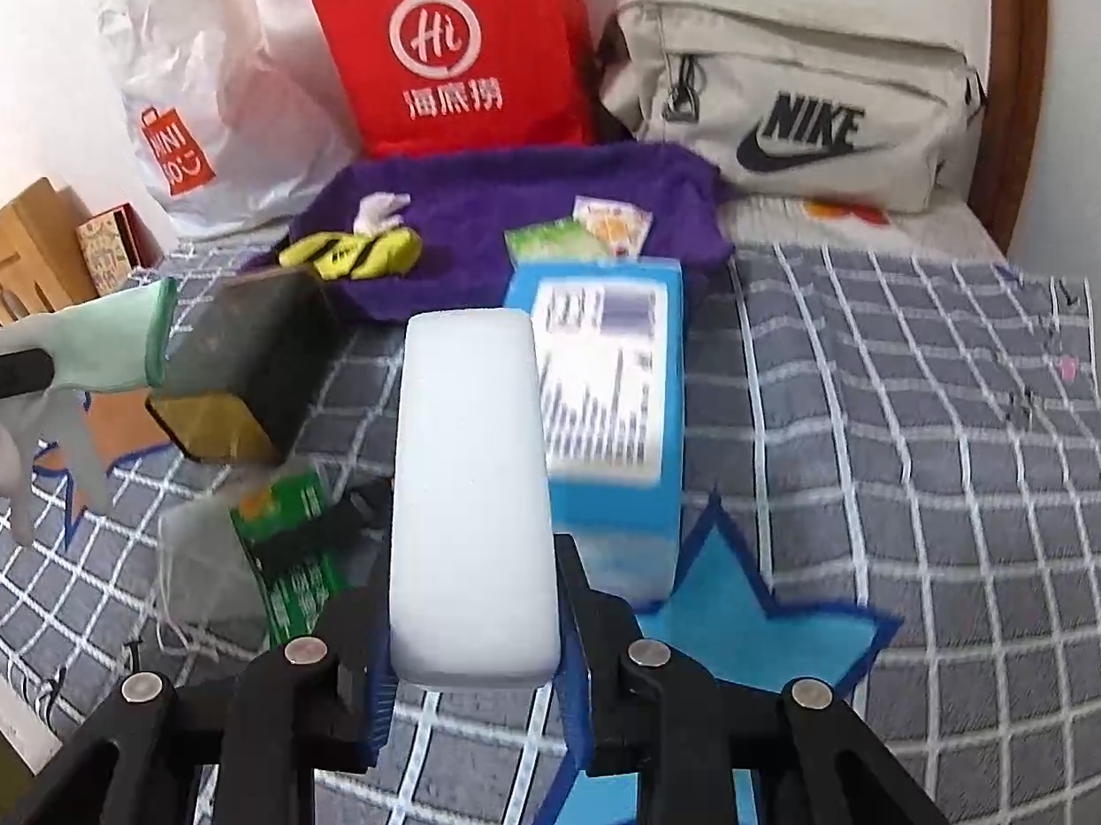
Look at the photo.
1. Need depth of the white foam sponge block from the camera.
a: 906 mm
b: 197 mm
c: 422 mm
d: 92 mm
d
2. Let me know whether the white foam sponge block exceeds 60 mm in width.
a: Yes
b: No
b
